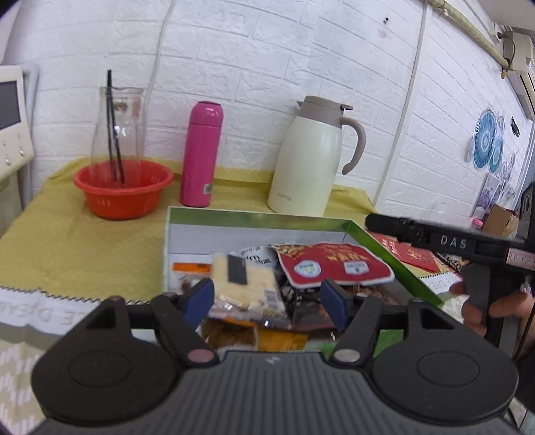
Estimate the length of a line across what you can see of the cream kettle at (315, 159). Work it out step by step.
Physical size ~ 14.8 cm
Opposite edges: (281, 147), (349, 171)
Apparent size = sqrt((349 - 281)**2 + (171 - 147)**2) = 72 px
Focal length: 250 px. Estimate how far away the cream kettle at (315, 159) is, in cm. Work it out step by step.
Distance from the camera = focal length * physical size / apparent size = 250 * 14.8 / 72 = 51.4 cm
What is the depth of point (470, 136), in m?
0.796
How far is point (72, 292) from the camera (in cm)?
19.3
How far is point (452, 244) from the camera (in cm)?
16.2
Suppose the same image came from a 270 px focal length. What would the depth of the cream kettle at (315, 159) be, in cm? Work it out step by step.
Distance from the camera = focal length * physical size / apparent size = 270 * 14.8 / 72 = 55.5 cm
